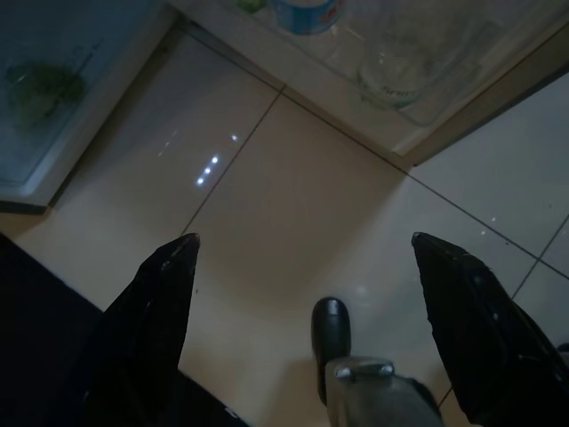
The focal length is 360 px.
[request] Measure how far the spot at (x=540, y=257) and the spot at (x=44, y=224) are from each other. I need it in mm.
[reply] 971
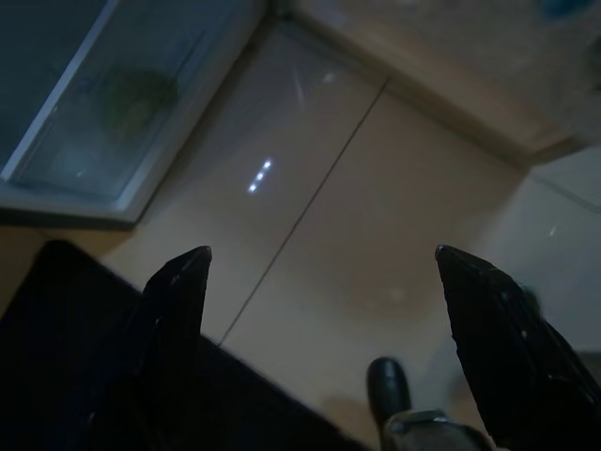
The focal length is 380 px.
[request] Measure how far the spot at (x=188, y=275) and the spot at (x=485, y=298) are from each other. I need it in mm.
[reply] 70
